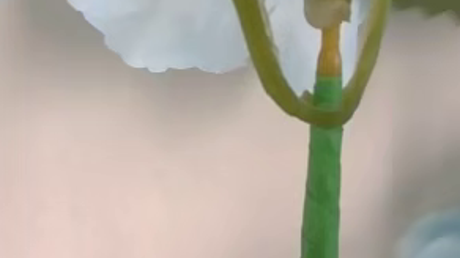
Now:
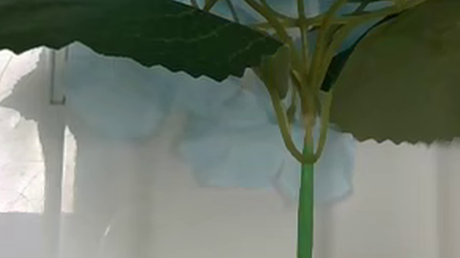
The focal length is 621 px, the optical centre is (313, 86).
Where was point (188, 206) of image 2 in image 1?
out of view
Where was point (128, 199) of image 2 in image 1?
out of view
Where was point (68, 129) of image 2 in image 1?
out of view
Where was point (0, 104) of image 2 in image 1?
out of view
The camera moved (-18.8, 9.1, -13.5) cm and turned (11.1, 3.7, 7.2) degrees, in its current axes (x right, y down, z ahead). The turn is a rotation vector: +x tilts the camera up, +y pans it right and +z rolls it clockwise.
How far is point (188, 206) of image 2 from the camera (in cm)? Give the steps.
In image 1: out of view, so can't triangulate
Estimated depth ≈ 22.9 cm
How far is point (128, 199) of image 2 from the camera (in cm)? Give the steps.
In image 1: out of view, so can't triangulate
Estimated depth ≈ 22.5 cm
